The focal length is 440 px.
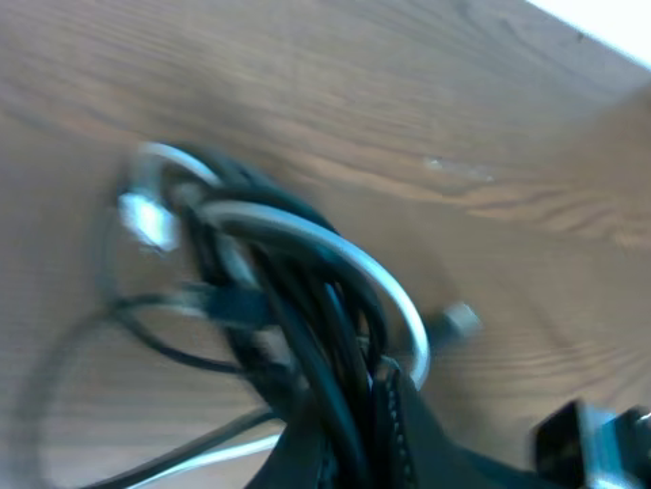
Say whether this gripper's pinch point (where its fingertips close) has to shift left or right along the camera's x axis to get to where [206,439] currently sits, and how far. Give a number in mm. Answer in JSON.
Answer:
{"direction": "left", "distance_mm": 74}

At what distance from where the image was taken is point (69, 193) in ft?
0.88

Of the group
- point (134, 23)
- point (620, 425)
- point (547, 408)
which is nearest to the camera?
point (620, 425)

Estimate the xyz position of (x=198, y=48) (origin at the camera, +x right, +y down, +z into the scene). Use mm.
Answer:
(-93, -145, 333)

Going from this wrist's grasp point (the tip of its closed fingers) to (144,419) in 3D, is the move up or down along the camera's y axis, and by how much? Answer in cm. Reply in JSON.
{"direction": "down", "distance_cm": 6.1}

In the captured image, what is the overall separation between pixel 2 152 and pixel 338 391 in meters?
0.27

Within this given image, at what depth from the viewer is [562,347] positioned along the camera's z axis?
0.40 m

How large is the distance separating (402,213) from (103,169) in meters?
0.22

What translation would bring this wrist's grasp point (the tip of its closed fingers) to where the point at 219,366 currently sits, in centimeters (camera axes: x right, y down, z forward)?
(-7.0, 3.9, 17.6)

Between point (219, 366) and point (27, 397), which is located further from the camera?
point (219, 366)

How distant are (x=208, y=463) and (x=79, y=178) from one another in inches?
7.17

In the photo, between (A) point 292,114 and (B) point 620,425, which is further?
(A) point 292,114

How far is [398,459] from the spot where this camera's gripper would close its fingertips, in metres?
0.03

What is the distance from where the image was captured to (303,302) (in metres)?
0.09

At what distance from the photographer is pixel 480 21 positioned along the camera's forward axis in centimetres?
50.8

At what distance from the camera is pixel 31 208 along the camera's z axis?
0.842 feet

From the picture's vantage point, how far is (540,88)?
51.9 centimetres

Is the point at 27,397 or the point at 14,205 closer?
the point at 27,397

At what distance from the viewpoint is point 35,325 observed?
240 mm

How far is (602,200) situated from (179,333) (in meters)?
0.49

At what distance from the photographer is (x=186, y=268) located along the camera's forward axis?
28.1cm

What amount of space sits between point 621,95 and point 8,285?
2.447 feet

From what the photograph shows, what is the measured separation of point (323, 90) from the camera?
0.37 metres

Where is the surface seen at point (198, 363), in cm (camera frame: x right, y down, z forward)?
(-7.4, 7.0, 26.6)

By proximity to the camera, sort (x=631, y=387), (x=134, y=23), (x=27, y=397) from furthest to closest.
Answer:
(x=631, y=387), (x=134, y=23), (x=27, y=397)

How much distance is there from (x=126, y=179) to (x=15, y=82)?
83 mm

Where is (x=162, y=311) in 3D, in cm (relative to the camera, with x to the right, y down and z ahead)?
(-9.6, 4.0, 26.7)
